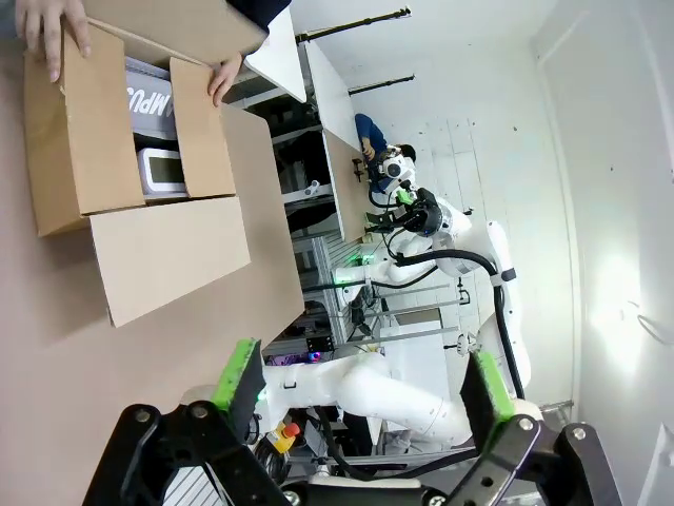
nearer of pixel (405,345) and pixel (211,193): pixel (211,193)
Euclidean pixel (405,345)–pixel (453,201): 5.8 ft
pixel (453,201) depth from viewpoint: 10.9 ft
